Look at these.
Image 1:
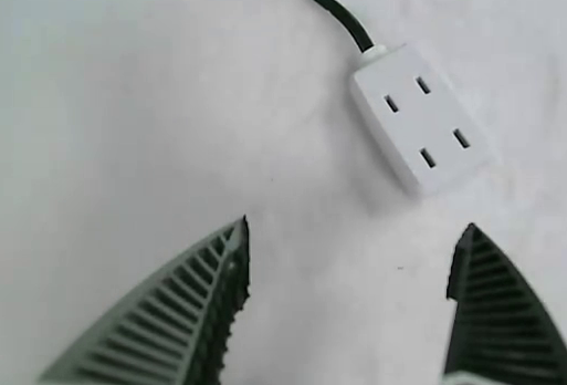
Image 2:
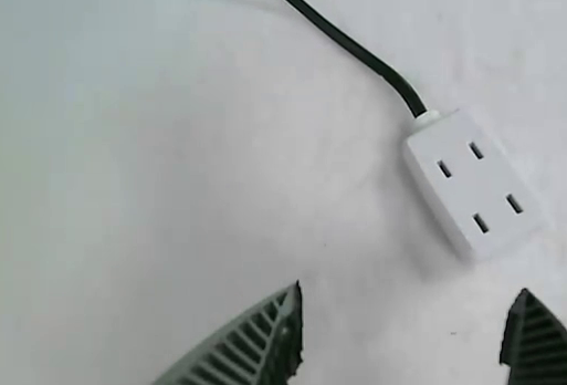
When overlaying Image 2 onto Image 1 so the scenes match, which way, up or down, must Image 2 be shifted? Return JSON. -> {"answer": "up"}
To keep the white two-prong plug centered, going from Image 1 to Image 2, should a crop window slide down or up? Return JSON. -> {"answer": "down"}
